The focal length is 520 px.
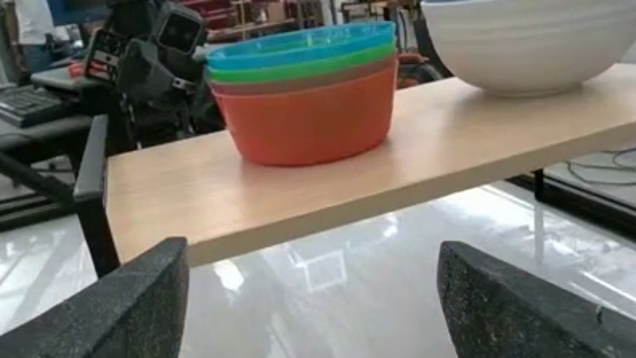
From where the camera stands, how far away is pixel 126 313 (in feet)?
0.228

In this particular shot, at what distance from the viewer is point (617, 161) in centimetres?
306.8

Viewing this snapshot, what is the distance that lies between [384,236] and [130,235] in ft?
1.087

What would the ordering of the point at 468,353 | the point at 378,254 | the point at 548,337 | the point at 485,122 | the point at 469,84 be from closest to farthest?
1. the point at 548,337
2. the point at 468,353
3. the point at 485,122
4. the point at 469,84
5. the point at 378,254

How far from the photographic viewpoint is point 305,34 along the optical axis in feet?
1.259

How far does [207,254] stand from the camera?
0.786 ft

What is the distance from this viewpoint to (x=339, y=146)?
319 mm

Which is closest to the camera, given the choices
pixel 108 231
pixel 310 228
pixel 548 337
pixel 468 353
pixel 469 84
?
pixel 548 337

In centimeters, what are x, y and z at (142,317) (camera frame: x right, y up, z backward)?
(-2.6, -2.1, -7.5)

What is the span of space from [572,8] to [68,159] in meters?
1.120

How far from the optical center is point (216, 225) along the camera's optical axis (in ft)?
0.824

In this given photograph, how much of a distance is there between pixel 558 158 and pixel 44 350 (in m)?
0.293

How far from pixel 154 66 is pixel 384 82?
307 mm

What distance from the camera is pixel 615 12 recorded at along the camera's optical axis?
1.113 feet

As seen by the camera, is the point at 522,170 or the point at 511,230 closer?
the point at 522,170

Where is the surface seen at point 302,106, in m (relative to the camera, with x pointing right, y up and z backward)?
(-0.010, 0.042, -0.301)

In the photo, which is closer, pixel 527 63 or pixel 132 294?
pixel 132 294

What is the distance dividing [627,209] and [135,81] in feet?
1.628

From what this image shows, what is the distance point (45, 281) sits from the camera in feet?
1.792

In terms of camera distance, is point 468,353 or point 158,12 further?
point 158,12

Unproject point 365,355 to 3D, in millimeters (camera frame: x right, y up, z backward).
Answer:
(32, -125, -372)

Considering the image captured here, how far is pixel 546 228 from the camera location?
516 millimetres

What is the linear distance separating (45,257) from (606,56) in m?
0.609
